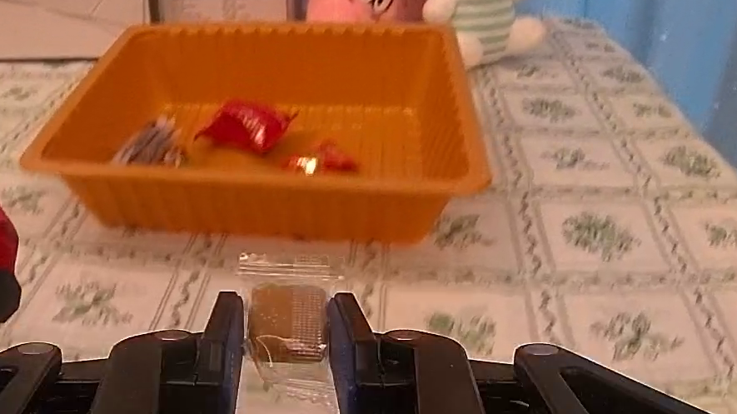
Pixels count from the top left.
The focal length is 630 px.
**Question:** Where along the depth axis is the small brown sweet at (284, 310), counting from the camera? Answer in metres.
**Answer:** 0.131 m.

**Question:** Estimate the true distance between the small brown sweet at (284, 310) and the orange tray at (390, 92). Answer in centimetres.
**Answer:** 38.6 cm.

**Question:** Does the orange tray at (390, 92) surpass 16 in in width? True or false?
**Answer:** False.

